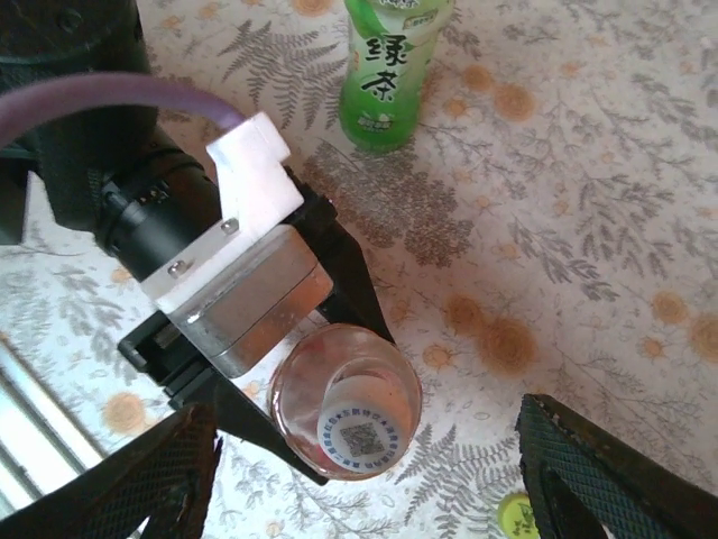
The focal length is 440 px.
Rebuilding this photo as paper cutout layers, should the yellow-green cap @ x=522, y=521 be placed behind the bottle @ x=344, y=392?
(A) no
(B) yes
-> B
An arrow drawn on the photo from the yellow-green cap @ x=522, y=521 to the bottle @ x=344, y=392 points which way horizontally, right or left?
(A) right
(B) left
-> B
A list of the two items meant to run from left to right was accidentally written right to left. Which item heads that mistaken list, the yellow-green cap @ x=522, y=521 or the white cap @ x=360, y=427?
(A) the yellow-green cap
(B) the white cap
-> A
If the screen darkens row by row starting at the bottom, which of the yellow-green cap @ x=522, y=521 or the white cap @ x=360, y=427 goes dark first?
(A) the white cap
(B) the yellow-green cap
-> B
